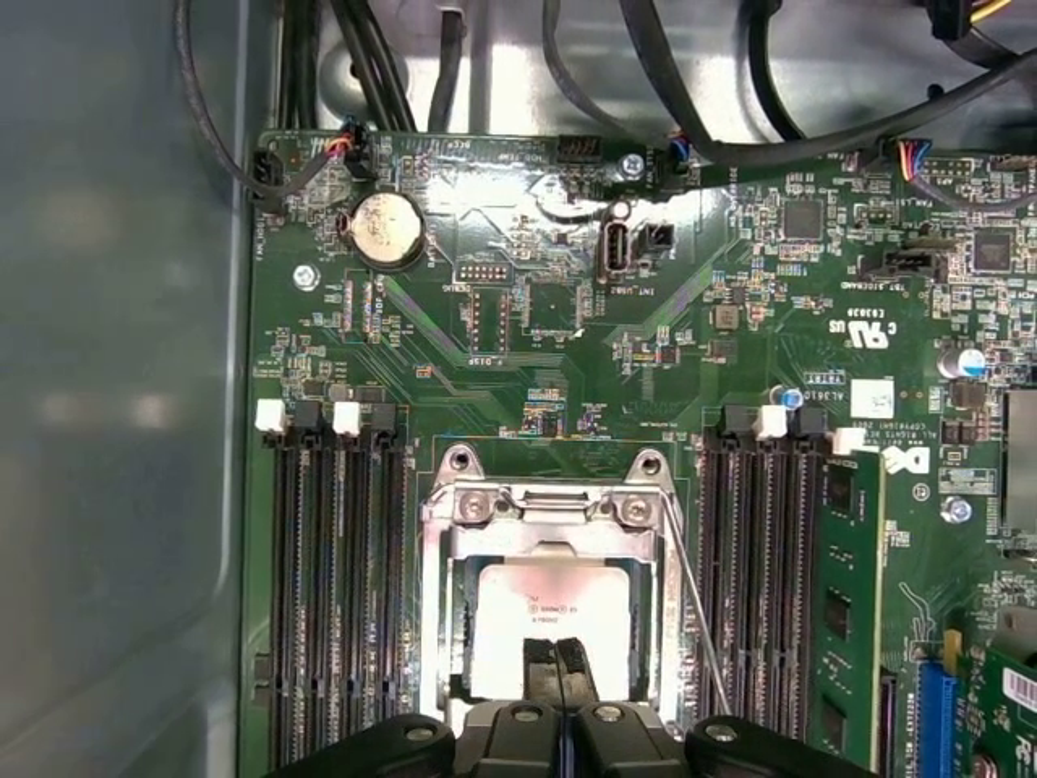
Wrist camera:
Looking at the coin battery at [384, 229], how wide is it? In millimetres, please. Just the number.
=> 22
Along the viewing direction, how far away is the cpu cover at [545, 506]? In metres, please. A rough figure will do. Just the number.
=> 0.18
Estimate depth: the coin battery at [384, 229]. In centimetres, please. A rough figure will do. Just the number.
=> 18
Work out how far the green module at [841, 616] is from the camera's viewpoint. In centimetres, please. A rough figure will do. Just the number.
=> 17
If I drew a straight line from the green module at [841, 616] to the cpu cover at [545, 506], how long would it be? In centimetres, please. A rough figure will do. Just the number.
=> 8
